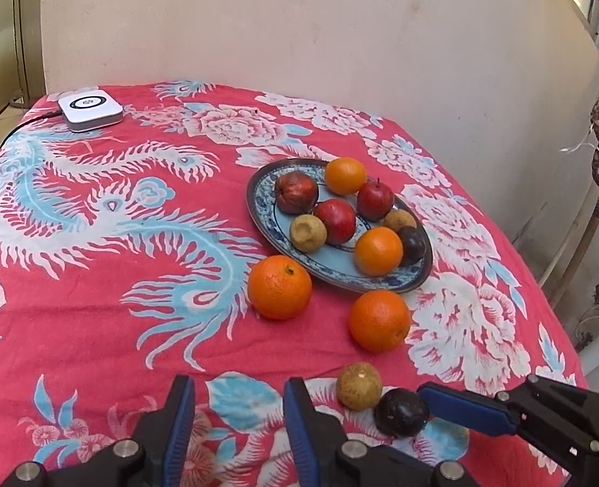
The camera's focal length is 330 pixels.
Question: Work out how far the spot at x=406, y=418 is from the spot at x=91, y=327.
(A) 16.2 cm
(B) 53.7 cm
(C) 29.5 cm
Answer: A

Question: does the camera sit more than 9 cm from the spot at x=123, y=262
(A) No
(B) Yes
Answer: B

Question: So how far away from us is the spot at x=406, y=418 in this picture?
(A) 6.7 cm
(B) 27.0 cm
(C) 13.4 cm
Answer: C

